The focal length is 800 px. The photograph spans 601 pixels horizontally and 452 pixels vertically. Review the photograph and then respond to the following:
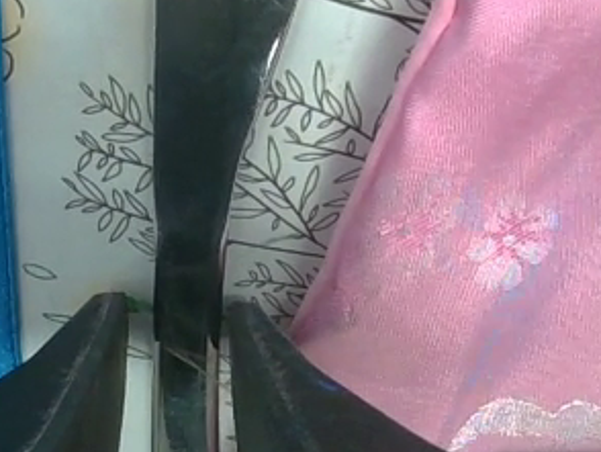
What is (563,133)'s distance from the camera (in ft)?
0.416

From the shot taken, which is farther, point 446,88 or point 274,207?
point 274,207

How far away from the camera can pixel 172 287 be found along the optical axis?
0.143m

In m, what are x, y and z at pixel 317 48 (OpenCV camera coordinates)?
(0.002, -0.027, 0.126)

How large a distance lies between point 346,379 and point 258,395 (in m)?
0.046

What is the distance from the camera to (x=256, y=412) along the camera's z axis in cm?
10.2

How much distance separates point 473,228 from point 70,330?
2.58 inches

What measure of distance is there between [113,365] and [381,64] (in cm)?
6.3

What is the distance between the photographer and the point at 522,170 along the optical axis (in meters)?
0.129

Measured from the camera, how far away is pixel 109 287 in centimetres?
14.5

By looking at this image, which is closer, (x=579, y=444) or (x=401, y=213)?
(x=401, y=213)

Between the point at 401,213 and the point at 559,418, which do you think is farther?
the point at 559,418

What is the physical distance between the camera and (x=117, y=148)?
13.1 cm

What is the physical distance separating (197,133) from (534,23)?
5.2 centimetres

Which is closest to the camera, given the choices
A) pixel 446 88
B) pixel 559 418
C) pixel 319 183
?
pixel 446 88

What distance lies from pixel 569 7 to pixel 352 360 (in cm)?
6.7

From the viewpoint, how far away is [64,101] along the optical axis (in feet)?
0.412

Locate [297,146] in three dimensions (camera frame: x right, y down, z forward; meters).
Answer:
(-0.001, -0.013, 0.134)

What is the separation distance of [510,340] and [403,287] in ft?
0.081

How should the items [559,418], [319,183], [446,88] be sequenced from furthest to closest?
[559,418] > [319,183] > [446,88]

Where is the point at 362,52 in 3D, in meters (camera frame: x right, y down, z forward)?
(0.009, -0.027, 0.127)

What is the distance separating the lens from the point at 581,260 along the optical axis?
0.142 m

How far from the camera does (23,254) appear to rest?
0.458ft
